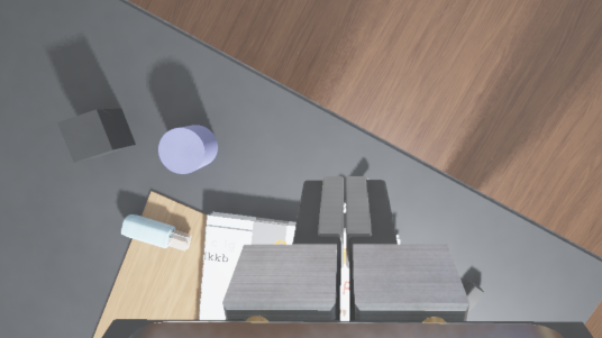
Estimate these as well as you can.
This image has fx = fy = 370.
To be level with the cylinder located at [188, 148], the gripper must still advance 12.4 centimetres.
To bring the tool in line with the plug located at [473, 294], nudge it right.
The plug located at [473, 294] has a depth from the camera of 29.7 centimetres.
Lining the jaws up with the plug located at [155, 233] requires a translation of 14.7 centimetres left and 11.2 centimetres down.
